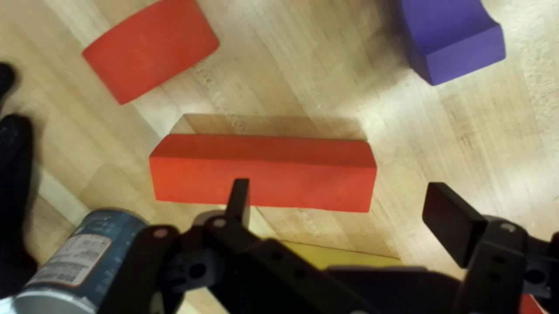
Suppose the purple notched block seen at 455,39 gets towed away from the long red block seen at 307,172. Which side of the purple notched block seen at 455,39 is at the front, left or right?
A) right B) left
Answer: A
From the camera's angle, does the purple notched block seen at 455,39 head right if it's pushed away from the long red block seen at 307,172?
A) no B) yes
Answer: B
